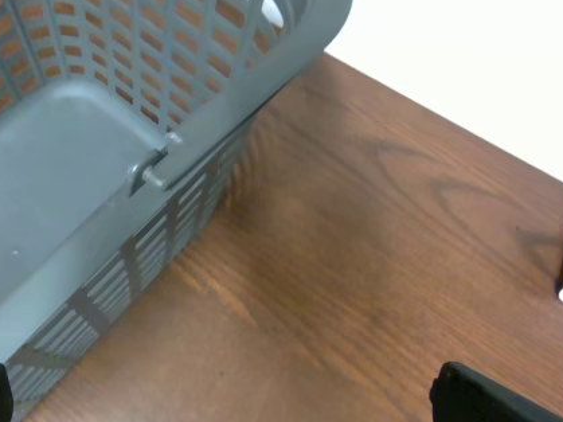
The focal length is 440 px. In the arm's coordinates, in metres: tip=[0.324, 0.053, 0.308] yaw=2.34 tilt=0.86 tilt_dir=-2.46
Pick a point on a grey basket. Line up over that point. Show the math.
Grey basket: at (70, 100)
Going straight down, the gripper lands at: (175, 412)
Offset right in the image ≈ -0.130 m
Offset up in the image ≈ 0.310 m
Image right, in the arm's axes = (cos(yaw), sin(yaw)) = (cos(2.34), sin(2.34)) = (-0.696, 0.718)
Image up, in the arm's axes = (-sin(yaw), cos(yaw)) = (-0.718, -0.696)
Move = offset right · image right + offset up · image up = -0.130 · (-0.696, 0.718) + 0.310 · (-0.718, -0.696) = (-0.132, -0.309) m
Target = tip + move = (0.324, 0.053) + (-0.132, -0.309) = (0.192, -0.256) m
Distance to move = √((-0.132)² + (-0.309)²) = 0.336 m
Lined up before the move (within 0.02 m)? 0.336 ≥ 0.02, so no
